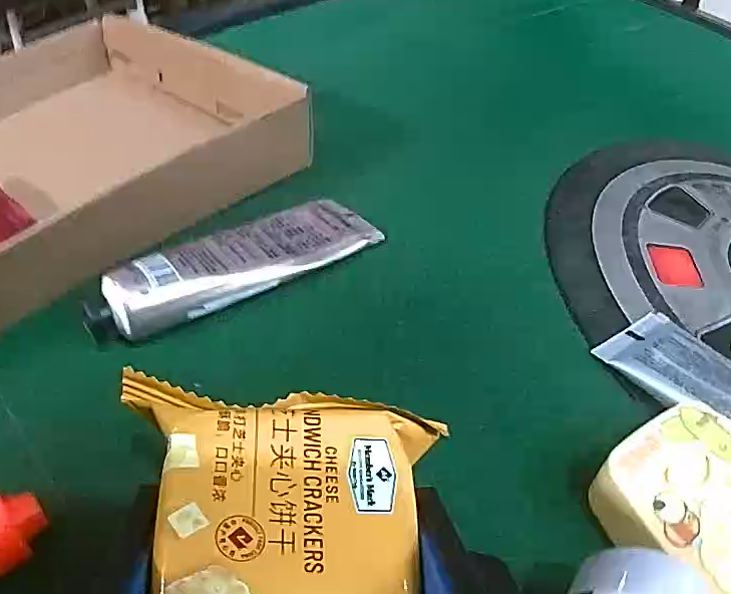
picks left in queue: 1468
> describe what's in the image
A yellow pack of cheese sandwich crackers is at the bottom of a green surface, with a silver tube, an open cardboard box, a second tube partly over a round grey and black design, and a pale yellow item with cartoon artwork around it.
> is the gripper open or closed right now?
It can't be told for sure, because the cracker packet hides most of the gripper at the bottom edge.
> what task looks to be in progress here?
It looks like a pick-and-place task with small items on a green surface.
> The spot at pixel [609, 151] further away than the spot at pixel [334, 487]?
Yes.
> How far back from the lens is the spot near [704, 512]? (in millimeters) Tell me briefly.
That's 132 mm.
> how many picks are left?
There are 1468 picks left in the queue.
